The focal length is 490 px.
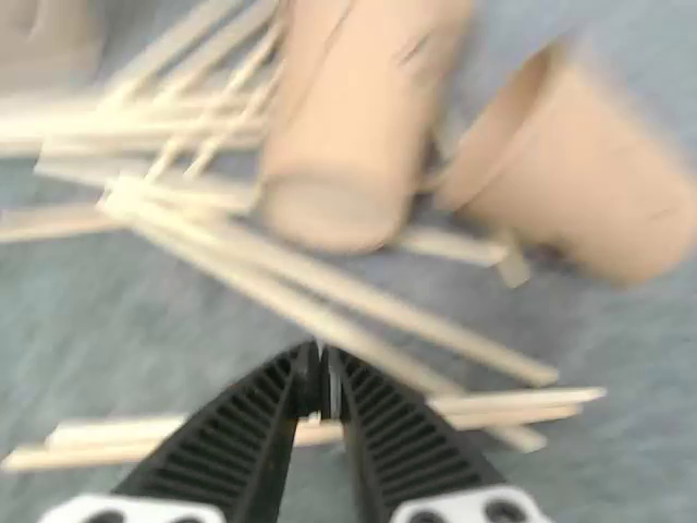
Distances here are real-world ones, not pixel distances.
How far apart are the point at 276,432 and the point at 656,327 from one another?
7.38 inches

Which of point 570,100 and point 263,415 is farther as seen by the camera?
point 570,100

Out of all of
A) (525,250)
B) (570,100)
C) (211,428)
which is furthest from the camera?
(525,250)

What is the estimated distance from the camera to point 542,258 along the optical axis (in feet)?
0.718

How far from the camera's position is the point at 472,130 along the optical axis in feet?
0.763

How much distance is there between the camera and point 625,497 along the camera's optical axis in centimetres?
18.1

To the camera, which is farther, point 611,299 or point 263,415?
point 611,299

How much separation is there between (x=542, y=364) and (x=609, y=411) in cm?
3.0

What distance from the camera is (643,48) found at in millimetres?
297

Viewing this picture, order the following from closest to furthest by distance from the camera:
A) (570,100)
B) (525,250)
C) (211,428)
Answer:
(211,428)
(570,100)
(525,250)

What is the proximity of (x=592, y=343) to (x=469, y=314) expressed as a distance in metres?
0.053

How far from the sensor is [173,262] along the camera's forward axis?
0.629 ft

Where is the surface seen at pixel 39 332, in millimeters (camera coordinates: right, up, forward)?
(-106, -26, 173)

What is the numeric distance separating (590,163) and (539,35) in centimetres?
15.0

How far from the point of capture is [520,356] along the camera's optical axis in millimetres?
197

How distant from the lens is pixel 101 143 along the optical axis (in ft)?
0.688

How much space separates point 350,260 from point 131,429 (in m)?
0.100

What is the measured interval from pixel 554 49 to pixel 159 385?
196 millimetres

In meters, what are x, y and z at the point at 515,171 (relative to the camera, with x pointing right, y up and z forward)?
(0.061, 0.031, 0.177)

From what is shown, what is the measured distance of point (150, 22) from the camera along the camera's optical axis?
245 millimetres

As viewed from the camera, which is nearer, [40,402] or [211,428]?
[211,428]

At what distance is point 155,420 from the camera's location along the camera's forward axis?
167 mm

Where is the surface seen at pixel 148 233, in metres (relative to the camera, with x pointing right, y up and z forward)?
(-0.077, 0.009, 0.195)
